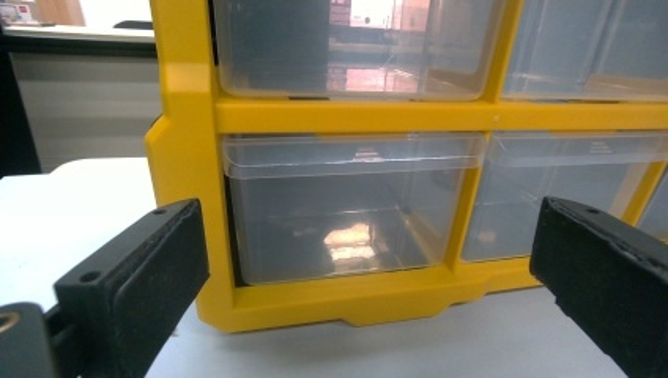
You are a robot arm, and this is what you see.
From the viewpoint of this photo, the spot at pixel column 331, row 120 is 13.7 cm away.
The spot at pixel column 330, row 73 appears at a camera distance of 13.9 cm.
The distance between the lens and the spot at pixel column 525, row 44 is 15.0 cm.
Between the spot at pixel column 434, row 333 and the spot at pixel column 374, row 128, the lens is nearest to the spot at pixel column 374, row 128.
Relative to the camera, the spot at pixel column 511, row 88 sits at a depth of 15.7 cm.
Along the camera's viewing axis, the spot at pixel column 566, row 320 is 19.8 cm out.
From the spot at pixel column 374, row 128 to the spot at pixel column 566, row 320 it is 16.6 cm.
